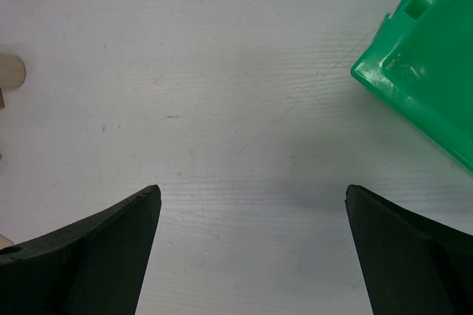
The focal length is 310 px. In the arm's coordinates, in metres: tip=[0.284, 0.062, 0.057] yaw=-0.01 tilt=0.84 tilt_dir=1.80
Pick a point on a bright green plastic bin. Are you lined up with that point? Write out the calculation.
Bright green plastic bin: at (433, 62)
Going straight down, the gripper lands at: (281, 167)
Gap right in the image ≈ 0.095 m
Gap up in the image ≈ 0.068 m
Image right, in the arm's axes = (cos(yaw), sin(yaw)) = (cos(-0.01), sin(-0.01)) = (1.000, -0.010)
Image up, in the arm's axes = (-sin(yaw), cos(yaw)) = (0.010, 1.000)
Move = gap right × image right + gap up × image up = 0.095 × (1.000, -0.010) + 0.068 × (0.010, 1.000) = (0.096, 0.067) m
New position = tip + move = (0.284, 0.062) + (0.096, 0.067) = (0.380, 0.129) m
Length of the move = √(0.096² + 0.067²) = 0.117 m
Lined up (within 0.02 m)? 0.117 ≥ 0.02, so no
